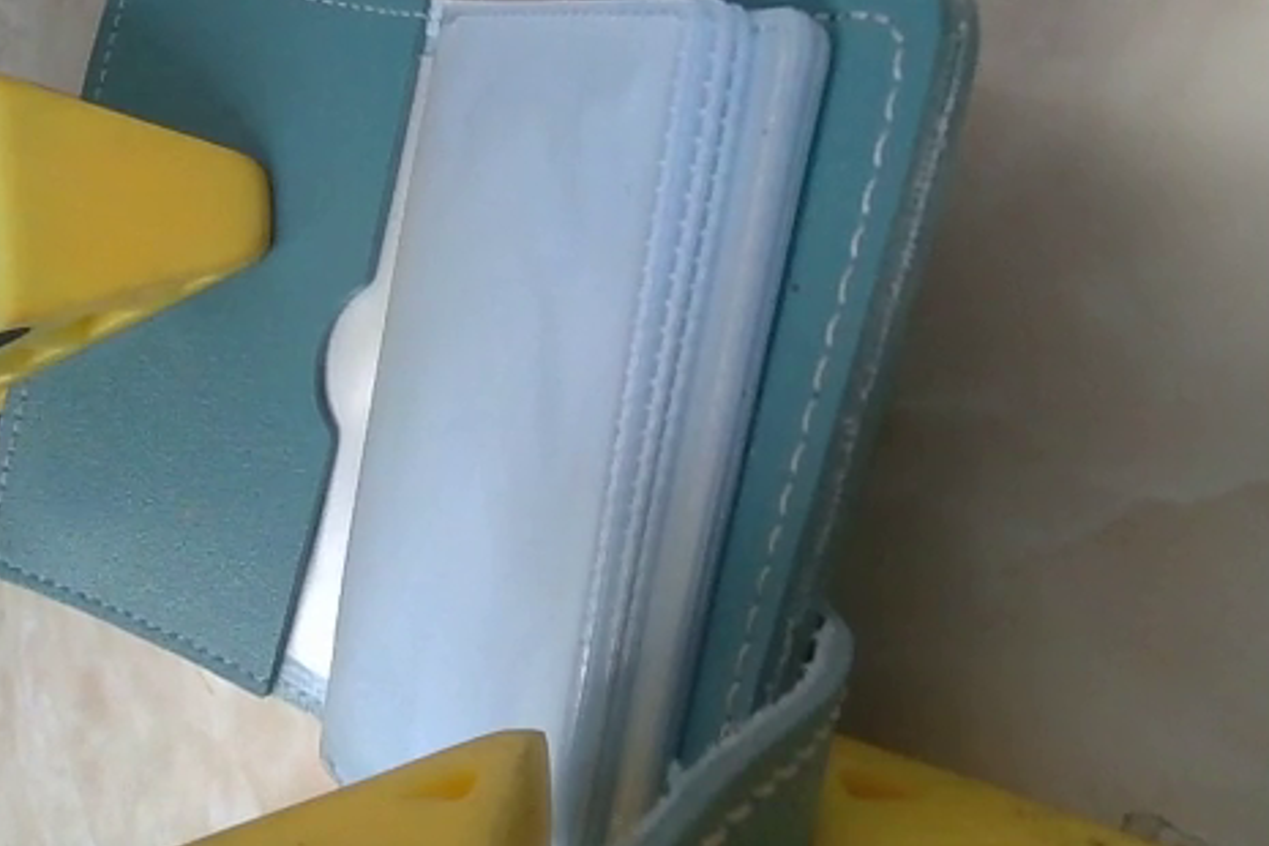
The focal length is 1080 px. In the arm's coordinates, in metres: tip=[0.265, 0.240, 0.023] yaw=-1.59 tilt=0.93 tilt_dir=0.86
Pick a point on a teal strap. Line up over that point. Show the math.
Teal strap: at (710, 830)
Going straight down, the gripper lands at: (662, 783)
Error right in the picture ≈ 0.021 m
Error up in the picture ≈ 0.004 m
Picture right, in the arm's axes = (cos(yaw), sin(yaw)) = (cos(-1.59), sin(-1.59)) = (-0.019, -1.000)
Picture up, in the arm's axes = (-sin(yaw), cos(yaw)) = (1.000, -0.019)
Move = error right × picture right + error up × picture up = 0.021 × (-0.019, -1.000) + 0.004 × (1.000, -0.019) = (0.004, -0.021) m
Goal = tip + move = (0.265, 0.240) + (0.004, -0.021) = (0.269, 0.219) m
Length of the move = √(0.004² + (-0.021)²) = 0.021 m
Lined up already (within 0.02 m)? 0.021 ≥ 0.02, so no
